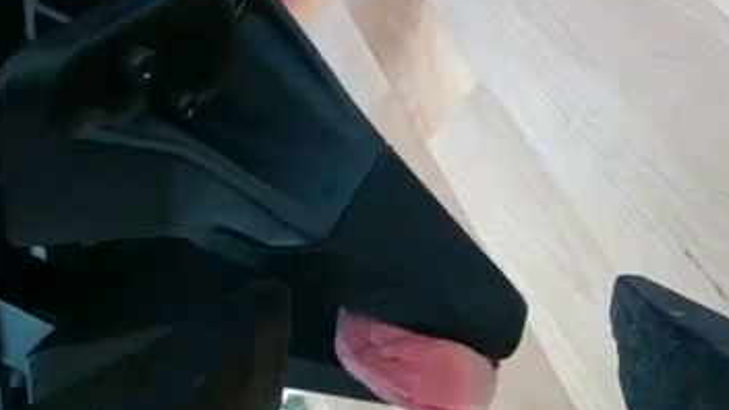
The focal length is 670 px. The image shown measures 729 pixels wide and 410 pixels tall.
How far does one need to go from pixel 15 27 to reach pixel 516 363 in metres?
0.246

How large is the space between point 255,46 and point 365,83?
292mm

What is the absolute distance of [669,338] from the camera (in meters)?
0.084

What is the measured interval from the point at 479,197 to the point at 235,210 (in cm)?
23.3

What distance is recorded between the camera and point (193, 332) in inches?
3.25

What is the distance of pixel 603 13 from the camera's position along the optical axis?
28.5 centimetres

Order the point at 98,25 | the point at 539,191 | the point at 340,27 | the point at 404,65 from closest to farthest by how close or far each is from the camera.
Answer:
the point at 98,25
the point at 539,191
the point at 404,65
the point at 340,27

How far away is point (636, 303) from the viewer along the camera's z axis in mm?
93

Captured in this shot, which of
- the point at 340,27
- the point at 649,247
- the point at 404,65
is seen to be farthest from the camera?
the point at 340,27

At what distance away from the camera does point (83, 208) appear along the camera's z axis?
10.4 centimetres

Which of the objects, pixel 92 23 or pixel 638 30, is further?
pixel 638 30

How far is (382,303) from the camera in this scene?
109mm

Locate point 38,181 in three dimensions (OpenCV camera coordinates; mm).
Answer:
(-48, -4, 101)

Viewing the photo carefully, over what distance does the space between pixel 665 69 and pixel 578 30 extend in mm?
48

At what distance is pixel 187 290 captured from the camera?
0.421 ft

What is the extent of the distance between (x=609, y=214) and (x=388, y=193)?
0.188 m

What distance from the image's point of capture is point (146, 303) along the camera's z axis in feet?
0.420

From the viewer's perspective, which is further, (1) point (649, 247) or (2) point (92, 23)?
(1) point (649, 247)

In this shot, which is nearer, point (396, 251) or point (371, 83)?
point (396, 251)

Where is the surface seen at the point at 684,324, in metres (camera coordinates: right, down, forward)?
(0.040, 0.015, 0.083)

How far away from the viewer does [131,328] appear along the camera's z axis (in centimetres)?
12.6

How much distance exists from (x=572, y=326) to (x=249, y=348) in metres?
0.220

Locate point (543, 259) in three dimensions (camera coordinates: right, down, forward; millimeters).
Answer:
(79, 24, 292)
